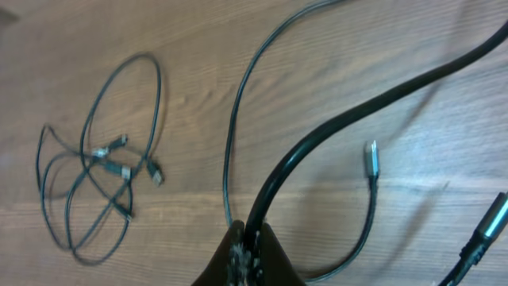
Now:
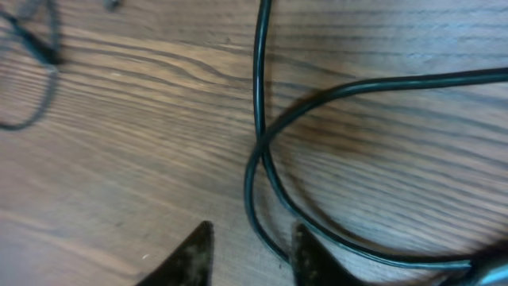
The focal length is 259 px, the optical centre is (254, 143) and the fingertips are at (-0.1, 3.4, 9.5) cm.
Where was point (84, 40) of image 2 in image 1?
[144, 203]
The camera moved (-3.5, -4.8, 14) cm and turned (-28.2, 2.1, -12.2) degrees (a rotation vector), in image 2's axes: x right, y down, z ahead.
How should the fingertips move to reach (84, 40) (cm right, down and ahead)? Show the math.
Same point in image 1: (144, 203)
Lens distortion: small
With the camera's turn undone = (144, 203) rotated by (28.2, -2.1, 12.2) degrees = (132, 46)
Disparity in x = 132 - 84 = 48 px
Pixels from centre = 132 - 254 = -122 px
Depth = (focal length × move right - pixels from centre × move ahead) / disparity = (259 × (-3.5) - (-122) × 14) / 48 = (-906.5 - (-1708)) / 48 = 801.5 / 48 = 16.7 cm
Right of the camera ≈ -11.1 cm
Down from the camera ≈ -6.8 cm
Offset = (right, down, depth) - fingertips = (-11.1, -6.8, 16.7) - (-0.1, 3.4, 9.5) = (-11.0, -10.2, 7.2) cm
Between the fingers? no
